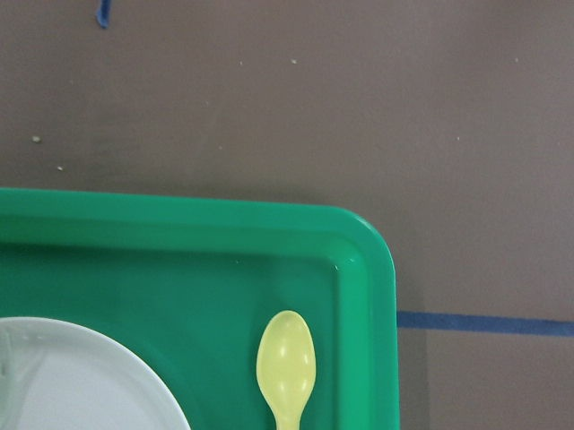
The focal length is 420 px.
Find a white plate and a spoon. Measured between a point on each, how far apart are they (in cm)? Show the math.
White plate: pixel (68, 378), depth ~ 21.7 cm
Spoon: pixel (285, 354), depth ~ 22.9 cm
Gap across the image ~ 11.4 cm
Depth gap = 22.9 - 21.7 = 1.2 cm
Total distance = sqrt(gap across the image**2 + depth gap**2) = sqrt(11.4**2 + 1.2**2) = 11.5 cm
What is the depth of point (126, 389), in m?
0.218
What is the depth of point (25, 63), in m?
0.257
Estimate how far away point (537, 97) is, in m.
0.290
